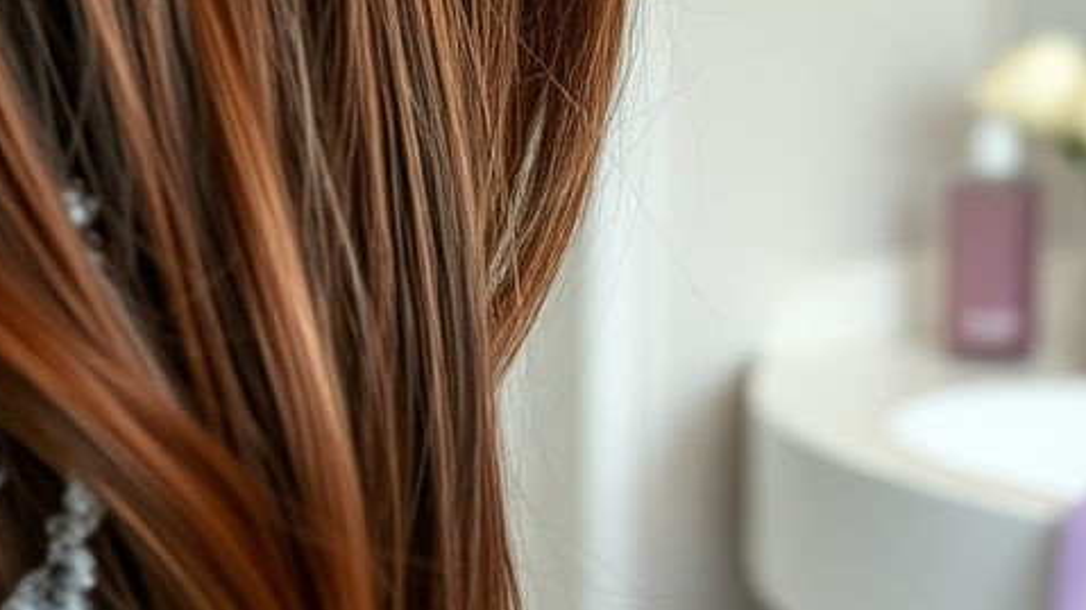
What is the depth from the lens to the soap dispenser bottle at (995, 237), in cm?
207.4
